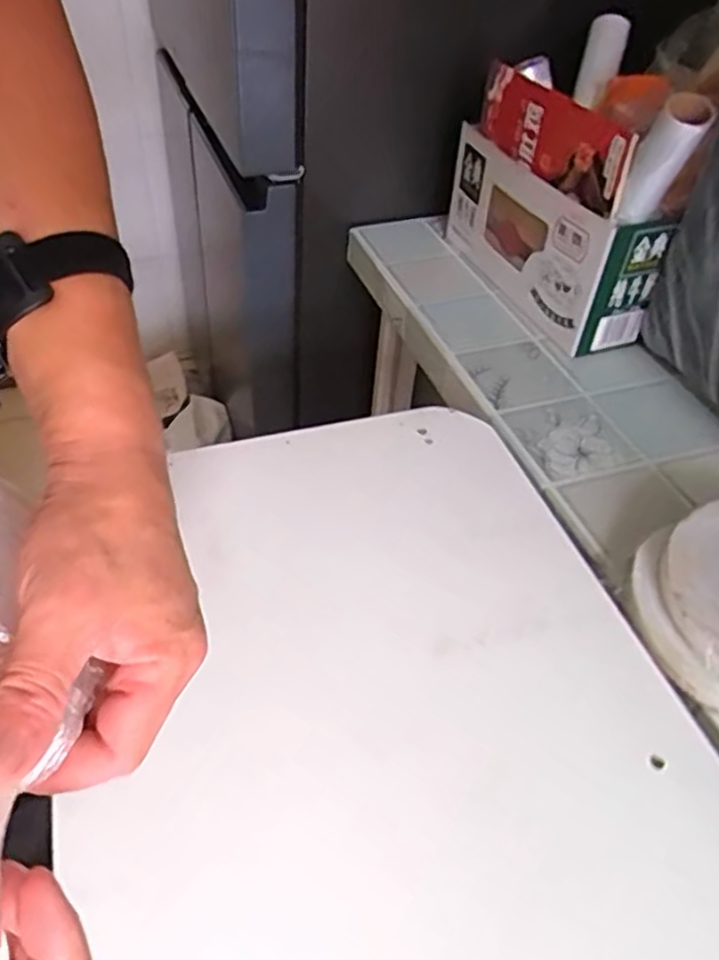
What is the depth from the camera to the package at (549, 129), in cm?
64.4
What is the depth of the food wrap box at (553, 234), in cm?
73.9
